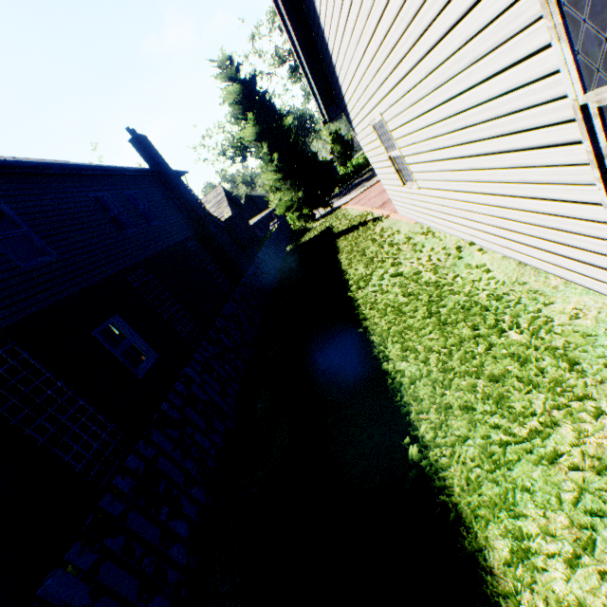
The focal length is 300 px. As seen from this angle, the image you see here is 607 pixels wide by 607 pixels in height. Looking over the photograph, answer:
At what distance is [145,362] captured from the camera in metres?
8.66

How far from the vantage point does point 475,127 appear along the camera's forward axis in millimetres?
3121

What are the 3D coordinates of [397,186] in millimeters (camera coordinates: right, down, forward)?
(2277, -2827, 7324)

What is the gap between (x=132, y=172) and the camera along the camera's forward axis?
12.6 metres

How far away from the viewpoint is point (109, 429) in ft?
20.6

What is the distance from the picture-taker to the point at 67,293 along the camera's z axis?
7.23 metres

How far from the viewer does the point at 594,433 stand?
2.04 m

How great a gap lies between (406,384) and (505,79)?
286cm

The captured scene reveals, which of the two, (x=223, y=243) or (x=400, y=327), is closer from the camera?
(x=400, y=327)

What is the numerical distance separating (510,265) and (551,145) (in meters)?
1.97

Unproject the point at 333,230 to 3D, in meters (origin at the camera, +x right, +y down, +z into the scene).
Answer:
(1.32, -3.20, 13.41)

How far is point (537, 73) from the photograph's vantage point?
83.0 inches

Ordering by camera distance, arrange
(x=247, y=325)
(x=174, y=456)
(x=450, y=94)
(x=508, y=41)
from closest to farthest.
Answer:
(x=508, y=41) → (x=450, y=94) → (x=174, y=456) → (x=247, y=325)

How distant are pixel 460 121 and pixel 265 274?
8.37m

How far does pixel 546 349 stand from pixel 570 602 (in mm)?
1824

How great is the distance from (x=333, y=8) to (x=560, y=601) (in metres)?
6.82

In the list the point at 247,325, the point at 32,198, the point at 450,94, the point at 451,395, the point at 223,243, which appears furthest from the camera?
the point at 223,243

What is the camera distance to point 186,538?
319cm

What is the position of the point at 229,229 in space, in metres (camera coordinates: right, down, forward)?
(-5.19, -5.19, 21.44)

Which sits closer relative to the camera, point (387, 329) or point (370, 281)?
point (387, 329)

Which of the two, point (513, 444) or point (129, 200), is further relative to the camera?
point (129, 200)

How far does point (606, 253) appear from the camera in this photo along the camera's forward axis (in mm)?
2500

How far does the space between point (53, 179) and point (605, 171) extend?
11929mm
